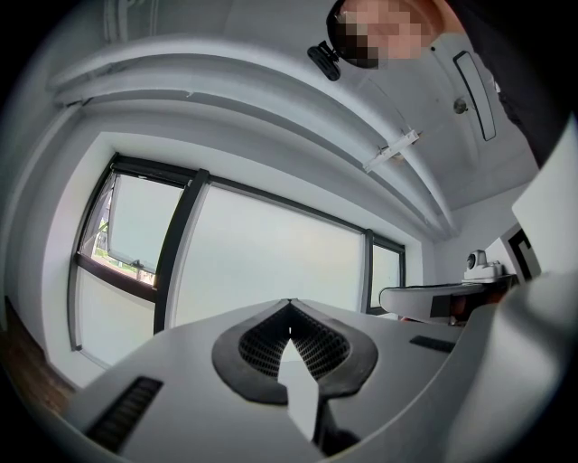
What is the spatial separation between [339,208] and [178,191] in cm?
124.8

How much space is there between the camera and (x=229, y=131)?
689mm

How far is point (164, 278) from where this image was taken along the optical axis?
0.61 meters

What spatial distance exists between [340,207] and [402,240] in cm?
116.7

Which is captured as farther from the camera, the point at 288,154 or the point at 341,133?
the point at 288,154

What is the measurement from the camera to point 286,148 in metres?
0.82

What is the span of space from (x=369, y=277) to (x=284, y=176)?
4.046 feet

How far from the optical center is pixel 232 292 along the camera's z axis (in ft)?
2.73

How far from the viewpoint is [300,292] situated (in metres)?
1.02

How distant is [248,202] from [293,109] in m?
0.69

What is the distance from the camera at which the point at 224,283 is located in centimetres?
82.5

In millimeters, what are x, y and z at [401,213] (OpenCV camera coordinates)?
(1300, -224, 1311)

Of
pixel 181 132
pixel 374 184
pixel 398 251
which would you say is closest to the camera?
pixel 181 132

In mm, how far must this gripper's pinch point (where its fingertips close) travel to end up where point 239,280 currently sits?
877

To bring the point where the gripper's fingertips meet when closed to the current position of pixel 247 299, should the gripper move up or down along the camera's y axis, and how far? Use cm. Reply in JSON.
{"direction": "down", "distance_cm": 40.3}

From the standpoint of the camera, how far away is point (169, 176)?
743 mm

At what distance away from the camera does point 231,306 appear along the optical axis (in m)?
0.81

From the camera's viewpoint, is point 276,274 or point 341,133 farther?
point 276,274

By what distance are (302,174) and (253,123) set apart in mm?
456

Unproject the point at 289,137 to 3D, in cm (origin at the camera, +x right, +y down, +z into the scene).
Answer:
(0.2, -62.4, 78.6)

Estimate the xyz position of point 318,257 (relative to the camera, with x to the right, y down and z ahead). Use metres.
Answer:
(0.251, 0.209, 1.149)

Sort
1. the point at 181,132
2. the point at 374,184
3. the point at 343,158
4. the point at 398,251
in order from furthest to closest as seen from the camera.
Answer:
the point at 398,251 > the point at 374,184 > the point at 343,158 > the point at 181,132

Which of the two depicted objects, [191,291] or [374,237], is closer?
[191,291]

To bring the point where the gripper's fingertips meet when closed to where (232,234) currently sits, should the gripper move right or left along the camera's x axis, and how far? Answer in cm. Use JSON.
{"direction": "left", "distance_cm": 40.6}

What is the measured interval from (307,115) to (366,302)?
5.177 feet

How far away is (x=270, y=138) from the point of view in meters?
0.79

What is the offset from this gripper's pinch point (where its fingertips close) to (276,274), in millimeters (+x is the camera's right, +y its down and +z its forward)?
(-100, 252, 869)
